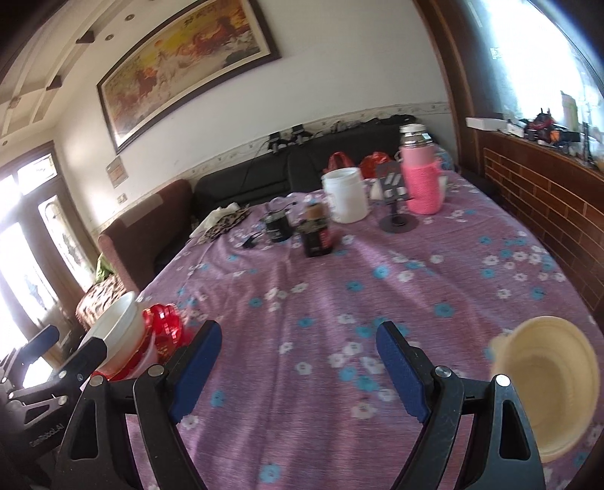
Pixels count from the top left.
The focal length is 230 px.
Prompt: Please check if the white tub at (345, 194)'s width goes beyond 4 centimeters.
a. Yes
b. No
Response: a

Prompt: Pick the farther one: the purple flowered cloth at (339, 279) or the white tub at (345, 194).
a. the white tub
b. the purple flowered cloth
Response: a

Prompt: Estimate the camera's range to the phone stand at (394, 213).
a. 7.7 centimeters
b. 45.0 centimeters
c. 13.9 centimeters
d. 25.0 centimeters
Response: b

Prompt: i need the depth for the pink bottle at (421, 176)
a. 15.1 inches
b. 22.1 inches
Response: a

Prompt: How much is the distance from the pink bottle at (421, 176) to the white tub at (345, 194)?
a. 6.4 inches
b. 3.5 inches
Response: a

